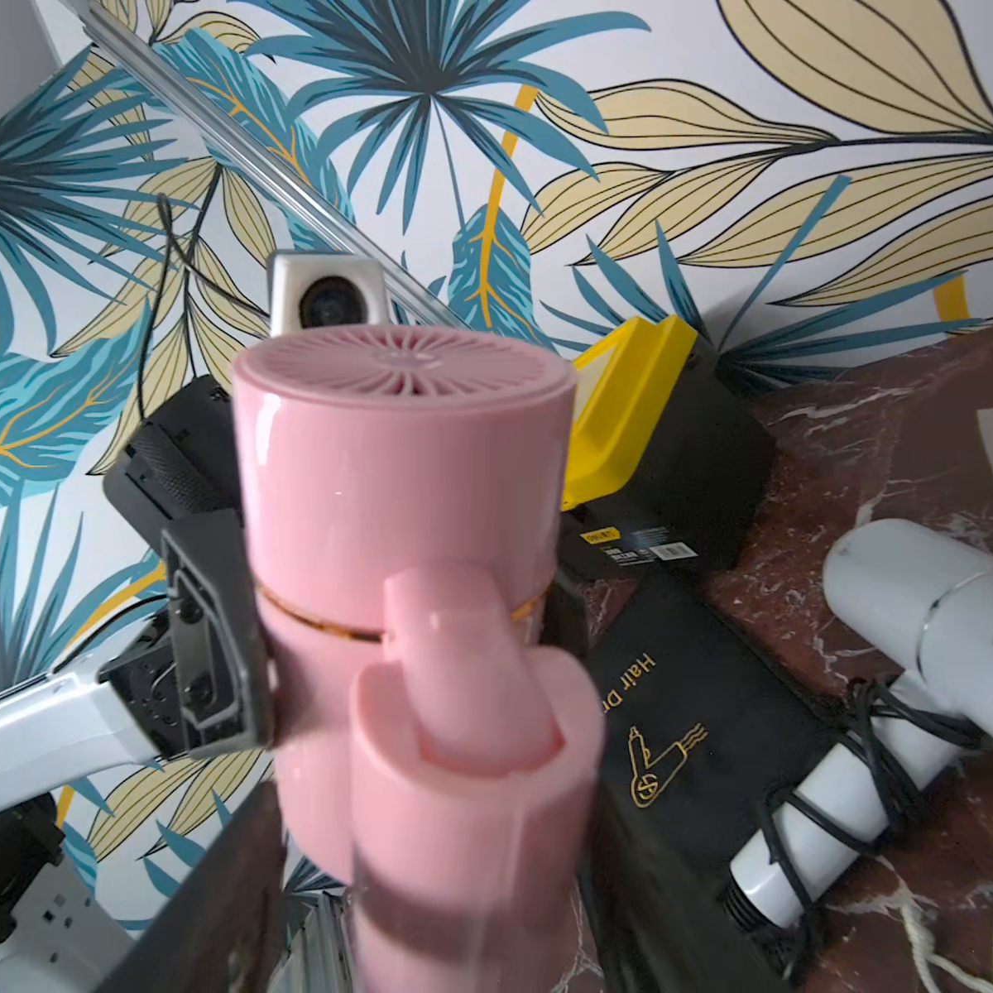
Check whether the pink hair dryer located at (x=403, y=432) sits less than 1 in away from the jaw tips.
No
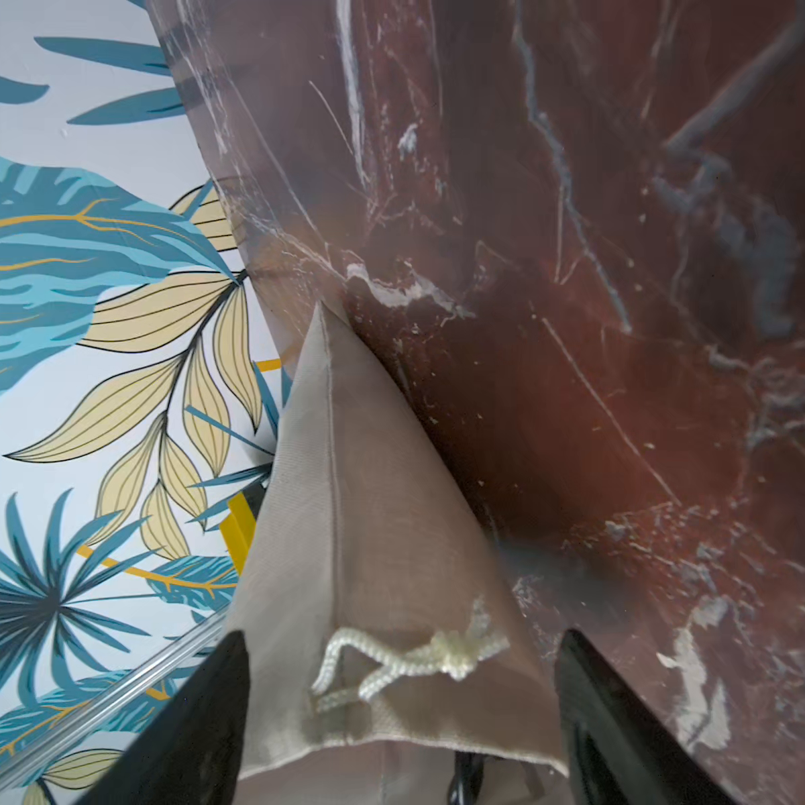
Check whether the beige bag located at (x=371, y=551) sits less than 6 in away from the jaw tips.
Yes
